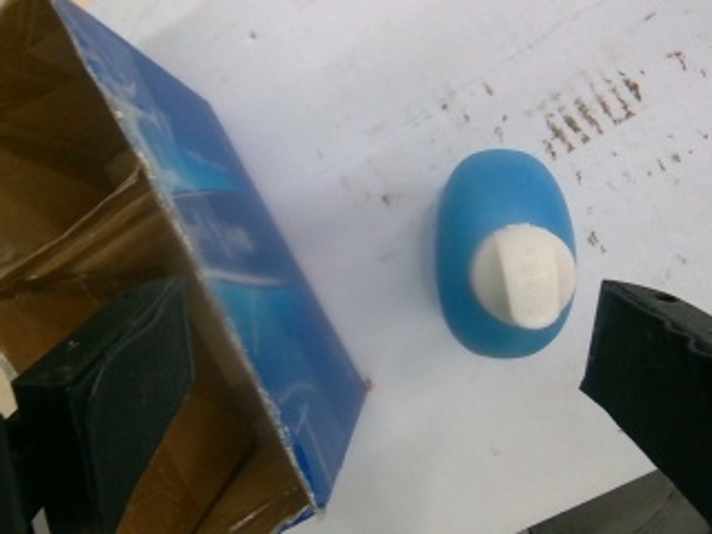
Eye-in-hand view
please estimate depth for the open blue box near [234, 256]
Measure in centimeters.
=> That's 23.2 cm.
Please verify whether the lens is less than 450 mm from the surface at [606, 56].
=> Yes
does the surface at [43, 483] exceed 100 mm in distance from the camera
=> No
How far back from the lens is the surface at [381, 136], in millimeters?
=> Looks like 348 mm.
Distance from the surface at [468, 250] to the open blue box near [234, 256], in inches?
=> Roughly 4.5 in in a straight line.
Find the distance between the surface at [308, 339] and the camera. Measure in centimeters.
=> Close to 27.8 cm.
